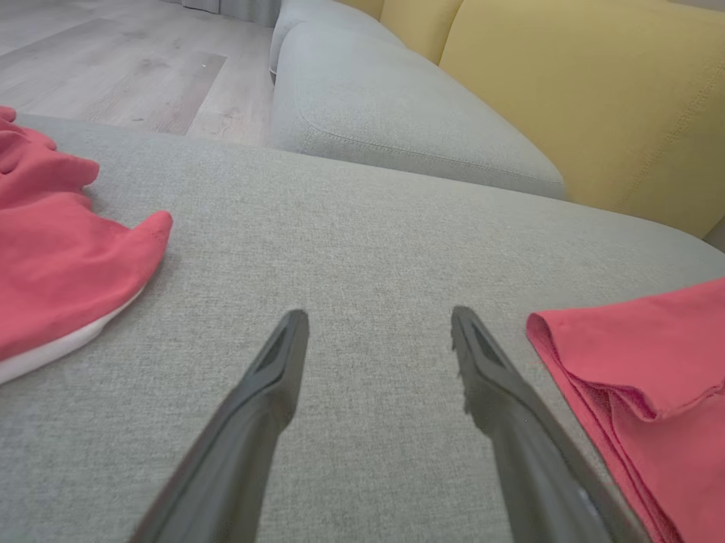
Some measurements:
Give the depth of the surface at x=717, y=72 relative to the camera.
554 mm from the camera.
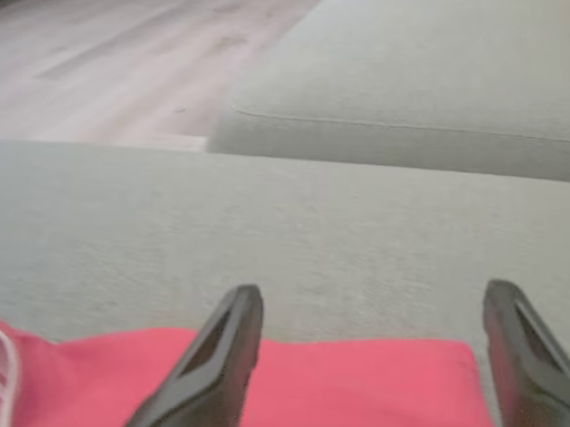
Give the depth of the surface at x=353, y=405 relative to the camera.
210 mm from the camera.
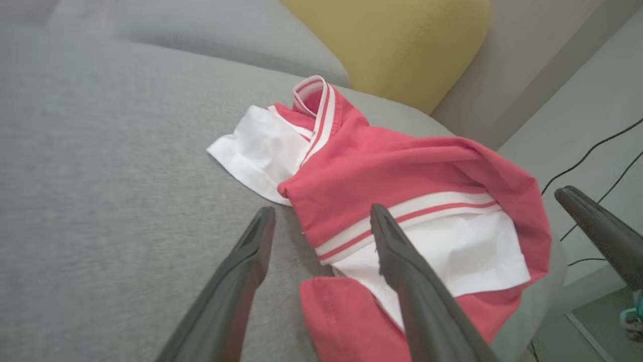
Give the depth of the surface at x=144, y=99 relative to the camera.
202 mm from the camera.
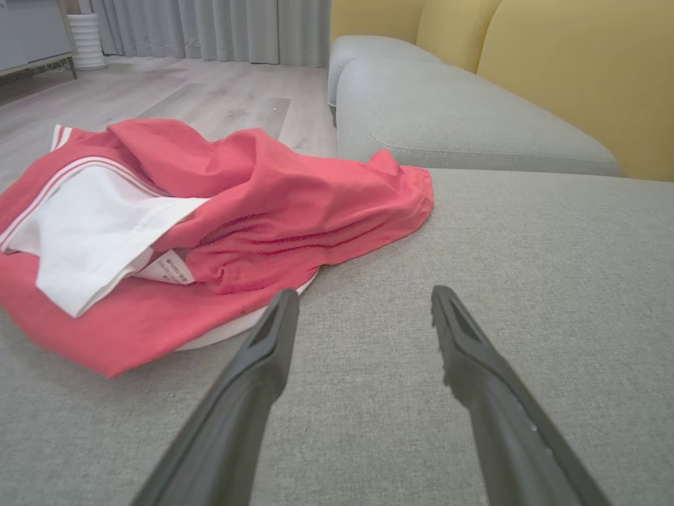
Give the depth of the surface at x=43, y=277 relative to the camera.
184 mm from the camera.
